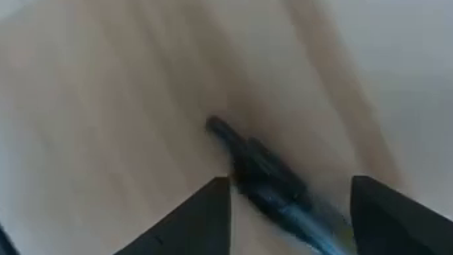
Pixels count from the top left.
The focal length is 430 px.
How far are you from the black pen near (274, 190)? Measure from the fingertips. Around 0.005 meters.
